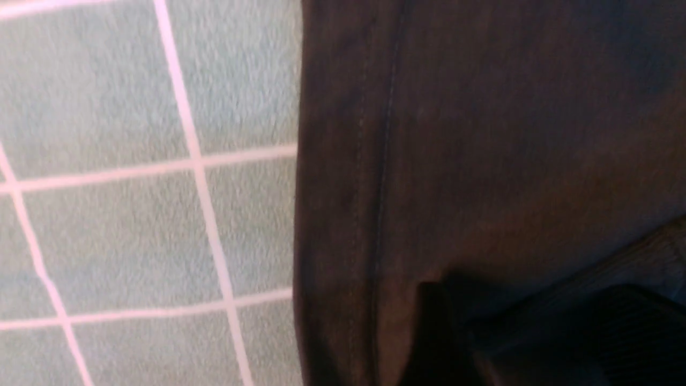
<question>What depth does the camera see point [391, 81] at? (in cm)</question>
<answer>11.4</answer>
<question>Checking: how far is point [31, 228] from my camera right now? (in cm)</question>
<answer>12.8</answer>
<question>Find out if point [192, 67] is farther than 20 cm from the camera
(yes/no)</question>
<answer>No</answer>
